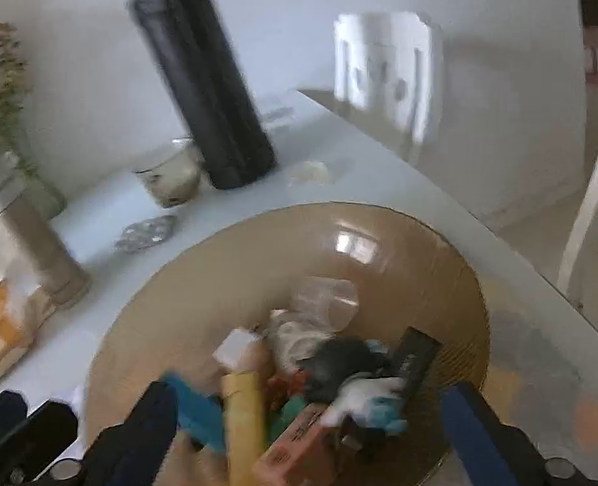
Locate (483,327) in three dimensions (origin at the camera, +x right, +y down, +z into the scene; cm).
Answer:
(9.6, 4.2, 18.8)

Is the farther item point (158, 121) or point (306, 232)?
point (158, 121)

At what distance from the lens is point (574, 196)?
4.878ft

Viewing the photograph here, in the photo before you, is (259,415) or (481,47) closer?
(259,415)

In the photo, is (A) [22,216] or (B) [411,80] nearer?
(A) [22,216]

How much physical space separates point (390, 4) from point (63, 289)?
1.01 meters

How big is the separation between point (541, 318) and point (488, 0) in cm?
114.3

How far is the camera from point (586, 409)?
187 millimetres

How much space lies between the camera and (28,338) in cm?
42.7

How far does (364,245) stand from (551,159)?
1465mm

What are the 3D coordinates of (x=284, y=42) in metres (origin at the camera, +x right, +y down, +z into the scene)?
(-0.038, -0.509, 0.915)

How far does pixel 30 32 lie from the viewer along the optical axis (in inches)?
26.93

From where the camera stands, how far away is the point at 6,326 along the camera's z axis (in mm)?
402

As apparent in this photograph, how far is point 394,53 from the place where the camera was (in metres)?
0.64

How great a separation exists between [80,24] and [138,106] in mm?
268

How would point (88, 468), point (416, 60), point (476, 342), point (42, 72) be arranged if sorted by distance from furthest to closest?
point (42, 72) → point (416, 60) → point (476, 342) → point (88, 468)

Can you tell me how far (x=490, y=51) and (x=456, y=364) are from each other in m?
1.21

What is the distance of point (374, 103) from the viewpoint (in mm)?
757

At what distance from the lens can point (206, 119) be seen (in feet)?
1.69

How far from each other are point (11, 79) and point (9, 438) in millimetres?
948

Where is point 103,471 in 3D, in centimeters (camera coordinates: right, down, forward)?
(-4.0, 4.5, 6.3)

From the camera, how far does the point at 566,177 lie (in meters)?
1.42

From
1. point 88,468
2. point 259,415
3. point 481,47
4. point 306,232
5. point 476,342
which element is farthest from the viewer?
point 481,47
